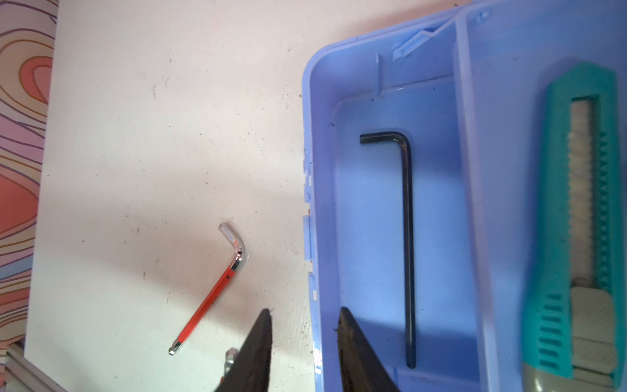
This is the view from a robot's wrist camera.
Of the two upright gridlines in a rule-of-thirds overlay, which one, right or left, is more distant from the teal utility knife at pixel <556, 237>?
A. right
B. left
B. left

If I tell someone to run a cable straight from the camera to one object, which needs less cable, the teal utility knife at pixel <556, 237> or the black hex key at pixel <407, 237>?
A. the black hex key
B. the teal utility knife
B. the teal utility knife

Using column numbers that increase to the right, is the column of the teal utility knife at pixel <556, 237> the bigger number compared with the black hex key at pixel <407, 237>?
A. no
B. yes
B. yes

